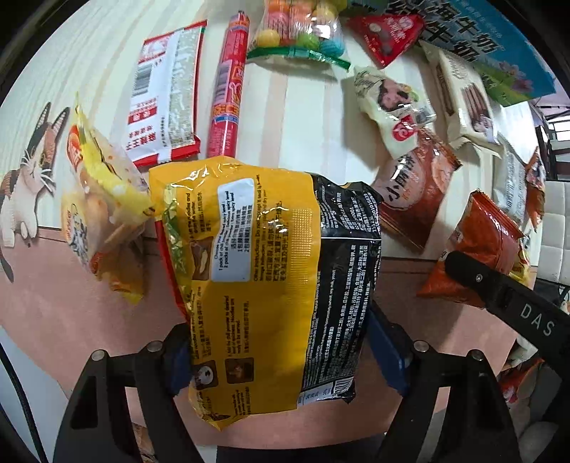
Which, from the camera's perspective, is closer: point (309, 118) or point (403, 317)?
point (309, 118)

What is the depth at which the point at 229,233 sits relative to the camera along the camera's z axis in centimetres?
7.6

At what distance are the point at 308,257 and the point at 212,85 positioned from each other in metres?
0.129

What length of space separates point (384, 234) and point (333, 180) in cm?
5.3

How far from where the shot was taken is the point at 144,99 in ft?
0.352

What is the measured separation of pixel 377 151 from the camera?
13.0 cm

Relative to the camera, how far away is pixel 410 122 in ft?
0.341

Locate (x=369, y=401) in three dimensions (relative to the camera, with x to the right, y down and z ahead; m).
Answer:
(0.085, 0.164, 0.167)

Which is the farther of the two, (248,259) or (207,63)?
(207,63)

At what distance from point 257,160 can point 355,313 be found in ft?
0.336

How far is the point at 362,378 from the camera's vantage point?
15.9 cm

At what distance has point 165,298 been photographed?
0.133 m

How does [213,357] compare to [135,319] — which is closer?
[213,357]

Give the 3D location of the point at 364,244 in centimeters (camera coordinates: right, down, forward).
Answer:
(3.3, 0.2, 9.0)

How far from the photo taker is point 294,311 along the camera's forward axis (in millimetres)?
87

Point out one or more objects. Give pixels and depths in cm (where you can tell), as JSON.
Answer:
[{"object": "pale yellow snack bag", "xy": [103, 213]}, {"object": "candy bag", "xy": [303, 32]}, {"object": "red sausage", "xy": [228, 93], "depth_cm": 10.9}, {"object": "red triangular pack", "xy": [385, 36]}, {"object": "blue milk box", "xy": [491, 46]}]

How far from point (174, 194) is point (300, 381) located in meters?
0.106

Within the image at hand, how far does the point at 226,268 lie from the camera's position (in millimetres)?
77
